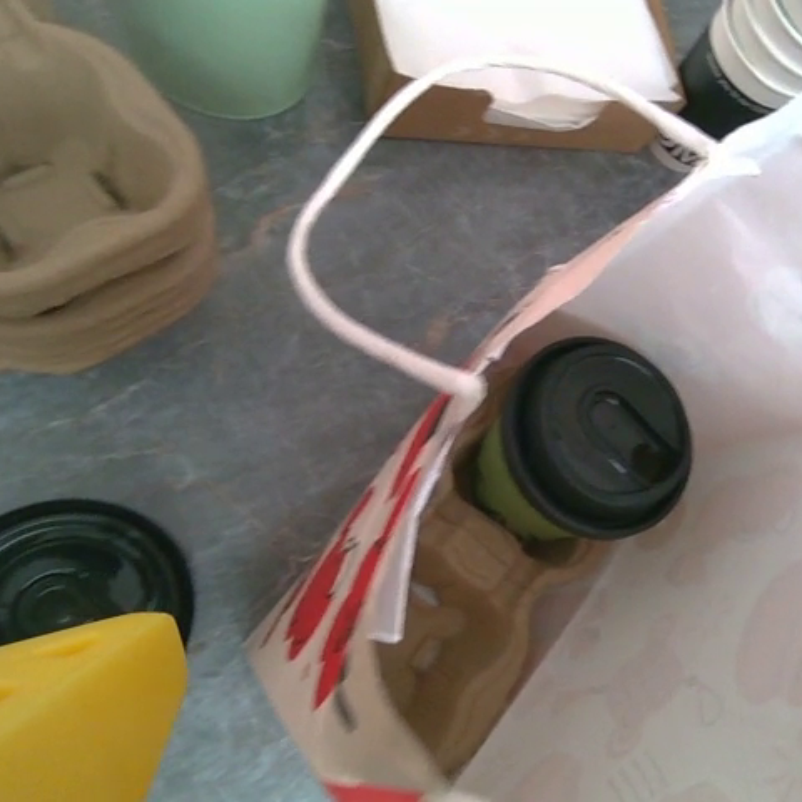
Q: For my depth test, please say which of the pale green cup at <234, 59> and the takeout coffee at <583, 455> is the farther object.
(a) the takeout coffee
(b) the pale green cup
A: (b) the pale green cup
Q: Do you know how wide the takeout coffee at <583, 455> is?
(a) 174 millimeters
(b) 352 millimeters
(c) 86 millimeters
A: (c) 86 millimeters
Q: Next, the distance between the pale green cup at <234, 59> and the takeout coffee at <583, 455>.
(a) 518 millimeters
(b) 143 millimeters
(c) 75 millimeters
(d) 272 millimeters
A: (d) 272 millimeters
